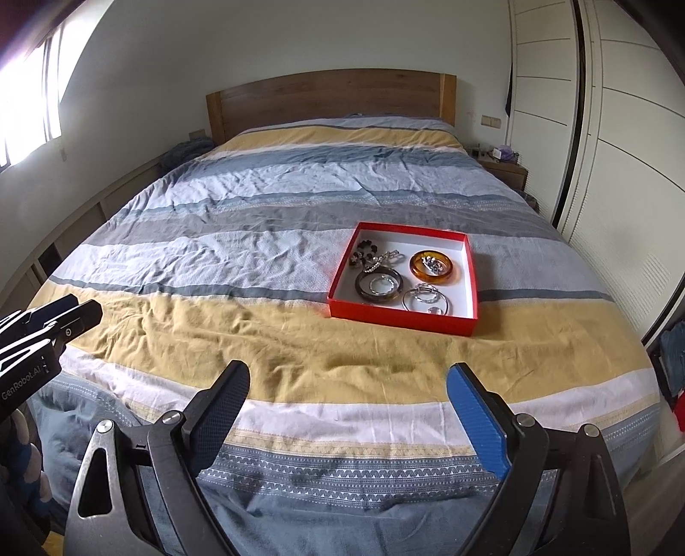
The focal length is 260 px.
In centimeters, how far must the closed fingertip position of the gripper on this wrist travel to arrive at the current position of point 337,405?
16.4

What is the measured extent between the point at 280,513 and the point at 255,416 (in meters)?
0.112

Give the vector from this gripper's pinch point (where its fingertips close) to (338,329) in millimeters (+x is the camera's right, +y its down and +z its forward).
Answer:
(-14, 12, 213)

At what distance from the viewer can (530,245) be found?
1.589ft

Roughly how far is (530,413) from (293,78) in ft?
6.861

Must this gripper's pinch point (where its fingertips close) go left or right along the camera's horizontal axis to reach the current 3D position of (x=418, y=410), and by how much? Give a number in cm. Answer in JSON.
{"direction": "right", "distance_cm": 7.2}

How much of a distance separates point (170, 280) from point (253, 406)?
1.129ft

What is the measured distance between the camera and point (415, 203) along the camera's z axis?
0.639 m

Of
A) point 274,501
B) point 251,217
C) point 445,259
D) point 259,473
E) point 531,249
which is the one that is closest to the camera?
point 274,501

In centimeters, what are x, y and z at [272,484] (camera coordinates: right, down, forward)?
(-7.6, 19.3, 20.3)

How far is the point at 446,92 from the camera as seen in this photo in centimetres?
136.0

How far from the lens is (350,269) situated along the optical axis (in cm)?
43.8

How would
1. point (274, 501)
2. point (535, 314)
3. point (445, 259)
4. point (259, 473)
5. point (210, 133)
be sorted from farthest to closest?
point (210, 133), point (445, 259), point (535, 314), point (259, 473), point (274, 501)

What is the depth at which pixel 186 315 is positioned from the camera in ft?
1.209

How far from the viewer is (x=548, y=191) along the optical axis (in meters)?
1.210

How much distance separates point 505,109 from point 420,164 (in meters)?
1.367

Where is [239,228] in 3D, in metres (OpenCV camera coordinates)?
(-0.254, -0.148, 0.567)

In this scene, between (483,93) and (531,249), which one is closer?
(531,249)

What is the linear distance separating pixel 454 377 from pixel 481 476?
6.71 inches

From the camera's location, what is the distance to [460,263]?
1.446 feet

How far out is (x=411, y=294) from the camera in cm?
39.6

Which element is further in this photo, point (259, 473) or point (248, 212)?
point (248, 212)

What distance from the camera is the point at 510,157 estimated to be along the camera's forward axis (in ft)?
4.790

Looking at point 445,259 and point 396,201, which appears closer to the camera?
point 445,259

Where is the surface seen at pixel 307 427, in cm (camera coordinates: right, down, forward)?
(-4.2, 14.0, 24.4)

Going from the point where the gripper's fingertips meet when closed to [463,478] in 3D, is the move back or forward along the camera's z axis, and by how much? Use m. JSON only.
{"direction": "forward", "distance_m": 0.048}

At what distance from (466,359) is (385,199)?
491 millimetres
